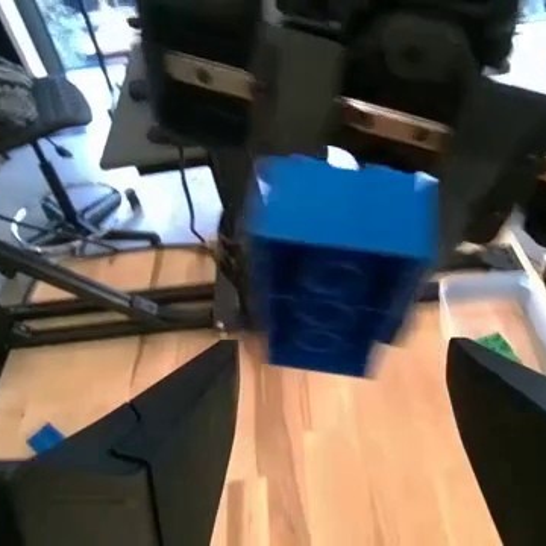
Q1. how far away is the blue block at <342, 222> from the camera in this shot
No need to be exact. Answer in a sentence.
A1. The camera is 95mm from the blue block at <342, 222>.

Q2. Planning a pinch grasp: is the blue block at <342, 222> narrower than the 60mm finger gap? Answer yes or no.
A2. Yes

